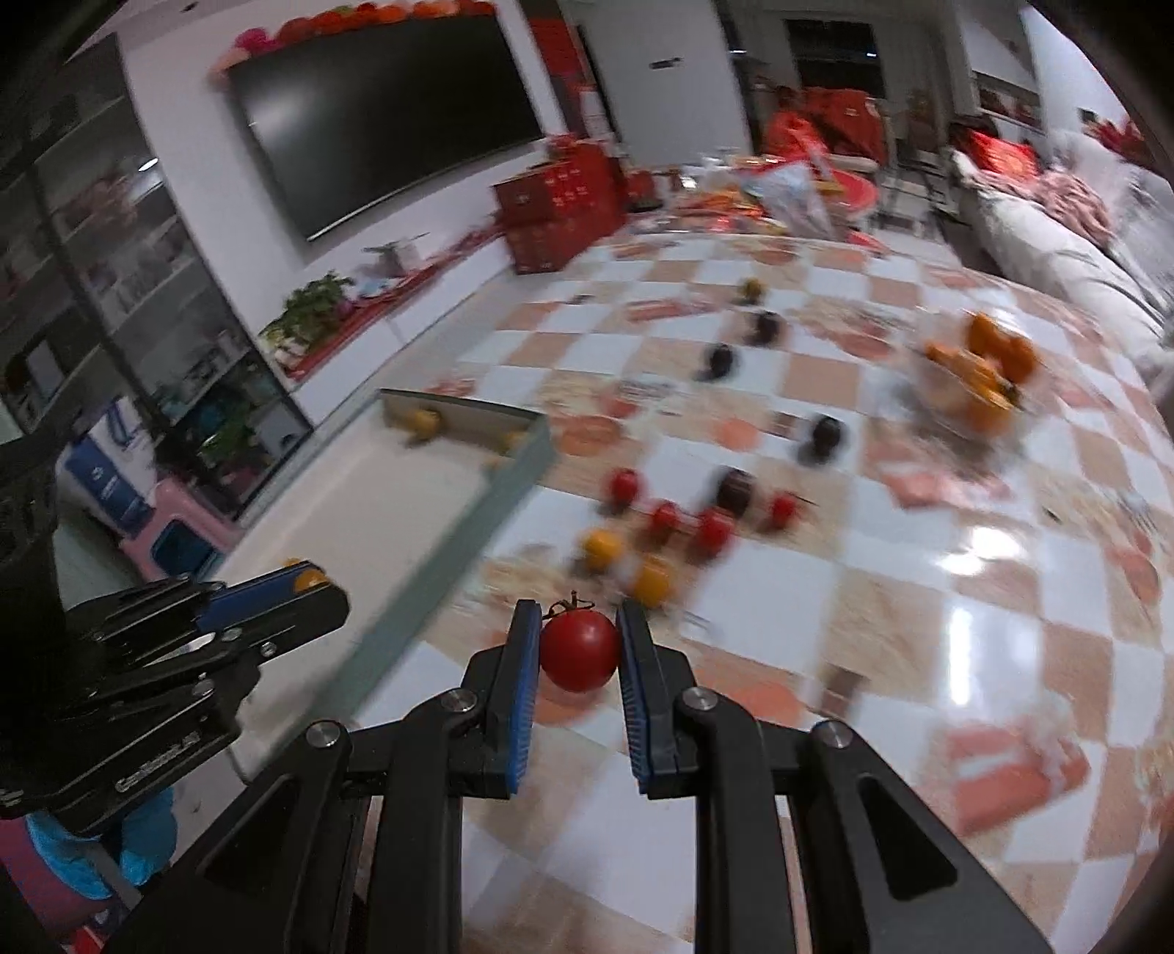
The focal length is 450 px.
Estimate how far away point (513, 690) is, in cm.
8.0
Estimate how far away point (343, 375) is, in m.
1.636
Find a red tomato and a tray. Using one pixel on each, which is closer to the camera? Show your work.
Red tomato: pixel (580, 650), depth ≈ 10.5 cm
Tray: pixel (412, 514), depth ≈ 30.3 cm
Compare the depths: 10.5 < 30.3
Answer: red tomato
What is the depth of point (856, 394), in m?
0.268
